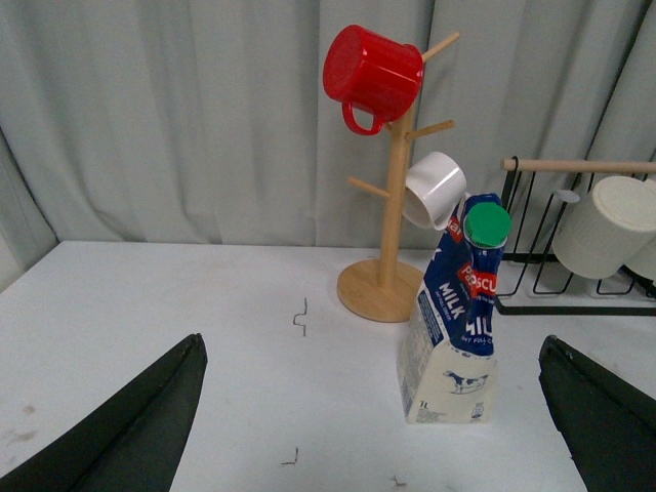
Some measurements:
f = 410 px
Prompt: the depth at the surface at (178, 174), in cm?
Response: 55.8 cm

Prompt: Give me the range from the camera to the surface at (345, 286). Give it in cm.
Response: 53.3 cm

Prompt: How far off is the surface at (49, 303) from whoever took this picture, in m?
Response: 0.516 m

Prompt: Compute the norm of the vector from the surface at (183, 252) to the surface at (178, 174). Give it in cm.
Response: 12.5 cm

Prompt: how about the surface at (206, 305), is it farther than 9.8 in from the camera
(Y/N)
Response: Y

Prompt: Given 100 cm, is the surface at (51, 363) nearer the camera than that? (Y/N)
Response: Y

